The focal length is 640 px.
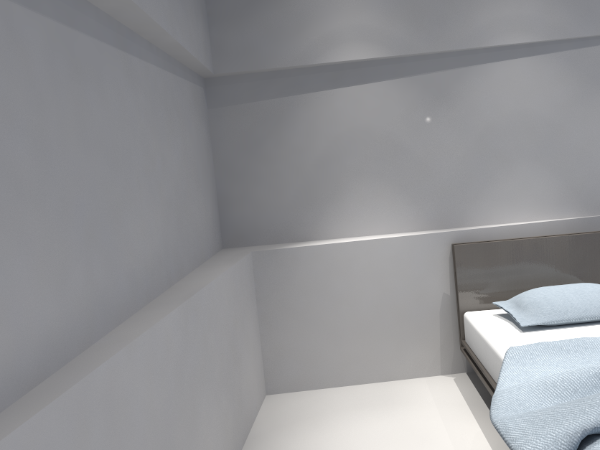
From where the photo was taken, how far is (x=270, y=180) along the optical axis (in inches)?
161

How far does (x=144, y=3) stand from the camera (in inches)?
93.1

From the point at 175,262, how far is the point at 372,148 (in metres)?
1.64

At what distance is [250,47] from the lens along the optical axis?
12.8 ft

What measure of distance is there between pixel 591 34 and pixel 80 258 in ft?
11.0

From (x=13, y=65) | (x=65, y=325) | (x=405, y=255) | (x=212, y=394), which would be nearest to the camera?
(x=13, y=65)

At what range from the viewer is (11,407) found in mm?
1428

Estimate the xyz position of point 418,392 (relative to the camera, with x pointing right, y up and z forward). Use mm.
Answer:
(699, -984, 3742)

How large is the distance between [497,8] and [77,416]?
3.39 metres

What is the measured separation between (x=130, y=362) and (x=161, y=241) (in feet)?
3.07

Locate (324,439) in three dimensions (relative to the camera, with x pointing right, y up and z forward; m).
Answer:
(0.13, -1.08, 3.22)

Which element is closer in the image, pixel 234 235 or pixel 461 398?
pixel 461 398

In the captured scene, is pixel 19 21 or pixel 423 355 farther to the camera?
pixel 423 355

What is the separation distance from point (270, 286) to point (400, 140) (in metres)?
1.22

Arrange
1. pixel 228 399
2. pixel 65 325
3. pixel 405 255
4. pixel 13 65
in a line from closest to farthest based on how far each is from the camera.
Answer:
pixel 13 65
pixel 65 325
pixel 228 399
pixel 405 255

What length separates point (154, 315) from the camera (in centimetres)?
227

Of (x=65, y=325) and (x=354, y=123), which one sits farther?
(x=354, y=123)

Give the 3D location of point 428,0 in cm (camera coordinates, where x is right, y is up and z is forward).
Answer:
(78, 136, 386)

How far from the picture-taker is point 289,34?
12.8ft

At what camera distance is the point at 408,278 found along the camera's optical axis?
3927mm

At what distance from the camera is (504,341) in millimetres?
3143

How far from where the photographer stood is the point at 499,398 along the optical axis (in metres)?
2.33

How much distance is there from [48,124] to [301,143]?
2.41m
